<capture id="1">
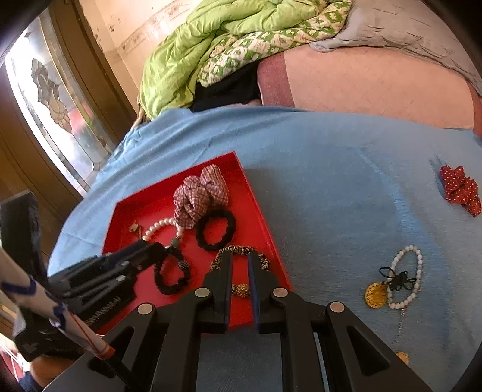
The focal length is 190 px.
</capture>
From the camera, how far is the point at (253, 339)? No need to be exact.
About 137mm
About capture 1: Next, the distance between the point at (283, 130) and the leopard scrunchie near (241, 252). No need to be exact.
About 278mm
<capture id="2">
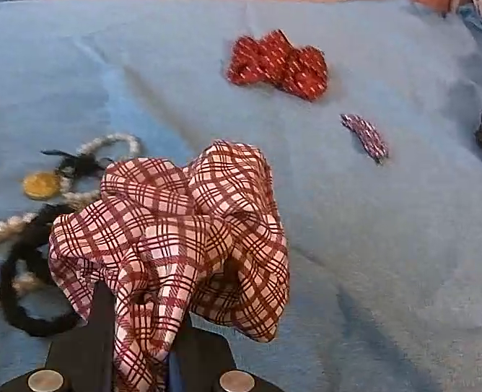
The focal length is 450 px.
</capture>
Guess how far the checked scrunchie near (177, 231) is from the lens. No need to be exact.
About 110mm
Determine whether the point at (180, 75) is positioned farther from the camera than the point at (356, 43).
No
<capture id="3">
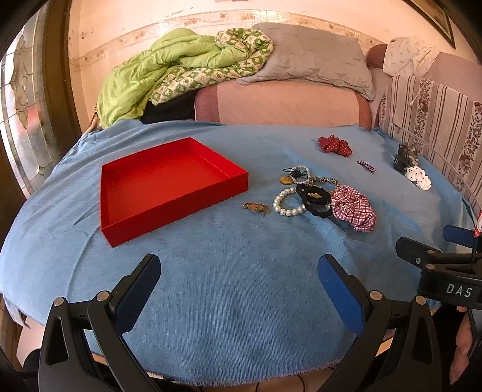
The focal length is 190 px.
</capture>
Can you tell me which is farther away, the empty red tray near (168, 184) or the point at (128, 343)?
The empty red tray near (168, 184)
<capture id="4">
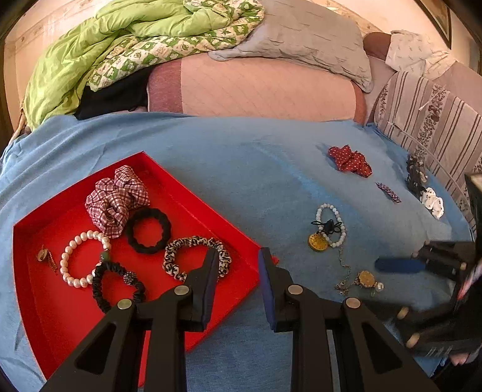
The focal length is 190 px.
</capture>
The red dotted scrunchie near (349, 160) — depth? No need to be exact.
About 331mm
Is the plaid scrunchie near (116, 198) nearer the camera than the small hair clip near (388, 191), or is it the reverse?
The plaid scrunchie
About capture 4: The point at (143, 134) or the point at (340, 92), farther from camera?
The point at (340, 92)
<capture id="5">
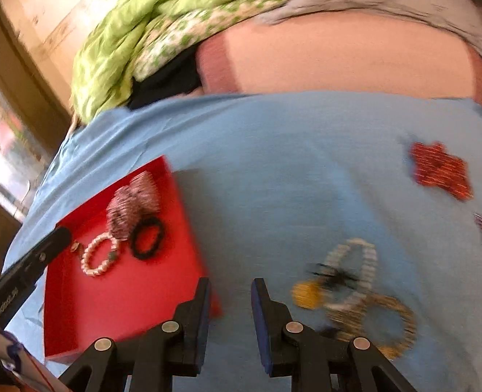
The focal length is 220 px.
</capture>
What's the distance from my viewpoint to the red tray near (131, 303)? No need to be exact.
About 203mm
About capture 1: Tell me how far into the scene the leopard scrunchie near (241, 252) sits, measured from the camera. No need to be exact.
About 192mm
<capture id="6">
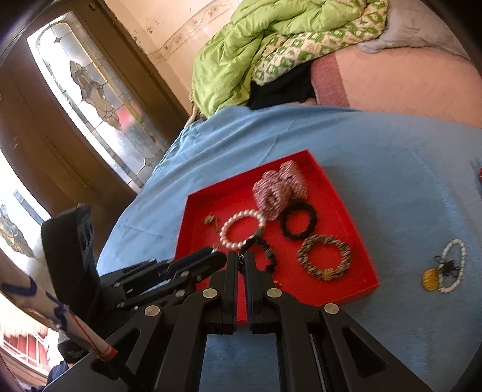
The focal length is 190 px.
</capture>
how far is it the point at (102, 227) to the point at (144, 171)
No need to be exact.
About 403mm
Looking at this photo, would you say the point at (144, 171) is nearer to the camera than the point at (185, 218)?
No
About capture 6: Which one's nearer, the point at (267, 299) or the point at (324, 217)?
The point at (267, 299)
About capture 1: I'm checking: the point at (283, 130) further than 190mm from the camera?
Yes
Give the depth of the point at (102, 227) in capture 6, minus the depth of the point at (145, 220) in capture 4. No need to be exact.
585mm
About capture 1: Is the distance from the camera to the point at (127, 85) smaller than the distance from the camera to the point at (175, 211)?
No
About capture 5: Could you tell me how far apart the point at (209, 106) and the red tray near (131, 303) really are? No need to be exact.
About 422mm
